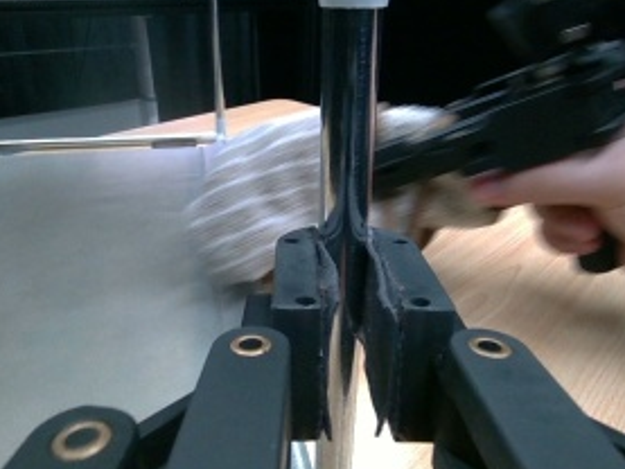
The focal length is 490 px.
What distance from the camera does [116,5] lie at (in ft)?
4.00

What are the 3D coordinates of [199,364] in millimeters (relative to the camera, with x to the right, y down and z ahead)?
(-57, 65, 243)

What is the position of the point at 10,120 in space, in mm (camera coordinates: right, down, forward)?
(-1007, -380, 1593)

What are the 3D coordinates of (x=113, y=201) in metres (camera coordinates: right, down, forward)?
(-0.166, -0.027, 0.404)

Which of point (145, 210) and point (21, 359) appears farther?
point (145, 210)

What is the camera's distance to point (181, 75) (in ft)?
6.94

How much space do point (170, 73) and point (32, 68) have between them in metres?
0.55

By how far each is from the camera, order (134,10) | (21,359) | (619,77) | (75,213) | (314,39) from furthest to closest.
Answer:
(314,39) → (134,10) → (75,213) → (21,359) → (619,77)

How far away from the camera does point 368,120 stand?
87 mm

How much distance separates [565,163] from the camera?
22.2 centimetres

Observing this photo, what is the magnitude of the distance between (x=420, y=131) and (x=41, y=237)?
0.27 metres

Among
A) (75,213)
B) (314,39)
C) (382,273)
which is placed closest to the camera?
(382,273)

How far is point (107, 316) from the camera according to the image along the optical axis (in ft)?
0.89

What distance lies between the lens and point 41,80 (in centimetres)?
171.0

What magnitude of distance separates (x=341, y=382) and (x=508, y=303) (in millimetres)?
231

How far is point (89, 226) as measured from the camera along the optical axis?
1.198 ft

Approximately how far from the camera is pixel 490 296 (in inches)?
12.12

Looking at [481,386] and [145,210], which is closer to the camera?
[481,386]

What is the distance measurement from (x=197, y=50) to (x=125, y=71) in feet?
1.45

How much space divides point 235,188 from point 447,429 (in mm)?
211

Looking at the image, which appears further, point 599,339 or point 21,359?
point 599,339

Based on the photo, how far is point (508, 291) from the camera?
0.31 metres

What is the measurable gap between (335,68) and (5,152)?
536mm
